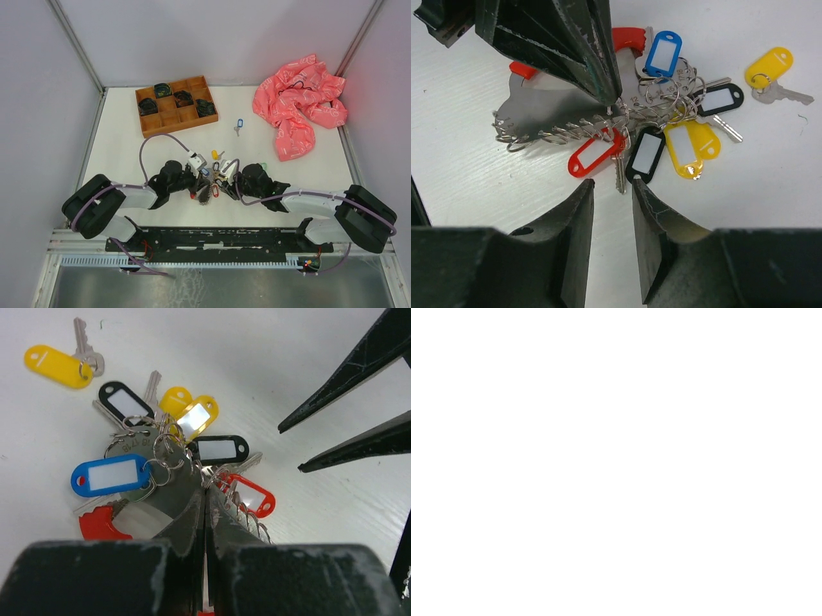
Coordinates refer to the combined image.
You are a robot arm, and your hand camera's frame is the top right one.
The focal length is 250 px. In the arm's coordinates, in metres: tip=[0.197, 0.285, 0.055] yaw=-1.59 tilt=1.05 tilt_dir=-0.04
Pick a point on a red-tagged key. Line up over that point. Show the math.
Red-tagged key: pixel (594, 157)
Where the gripper would land: (611, 185)
Error right in the image ≈ -0.012 m
Error up in the image ≈ 0.021 m
Image right, in the arm's axes = (cos(yaw), sin(yaw)) = (cos(-1.59), sin(-1.59)) = (-0.019, -1.000)
Image up, in the arm's axes = (-sin(yaw), cos(yaw)) = (1.000, -0.019)
Move = error right * image right + error up * image up = -0.012 * (-0.019, -1.000) + 0.021 * (1.000, -0.019) = (0.021, 0.012) m
Goal = tip + move = (0.197, 0.285) + (0.021, 0.012) = (0.218, 0.297) m
Length of the move = sqrt(0.021^2 + 0.012^2) = 0.024 m
Already lined up (within 0.02 m)? 0.024 >= 0.02, so no
